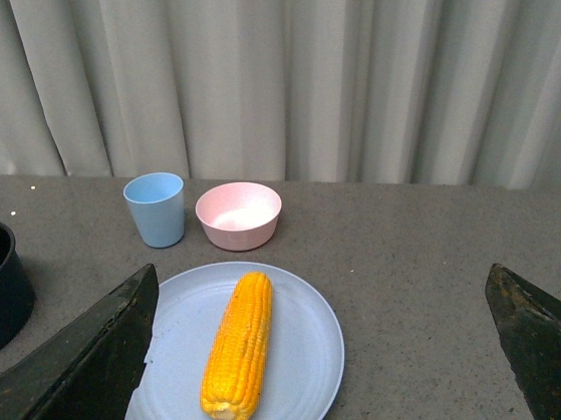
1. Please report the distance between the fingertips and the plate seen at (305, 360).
12.7 inches.
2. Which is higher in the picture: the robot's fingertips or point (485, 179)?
Point (485, 179).
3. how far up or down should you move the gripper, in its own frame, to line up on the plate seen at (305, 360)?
10.7 inches down.
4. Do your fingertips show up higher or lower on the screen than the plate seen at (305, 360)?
Higher.
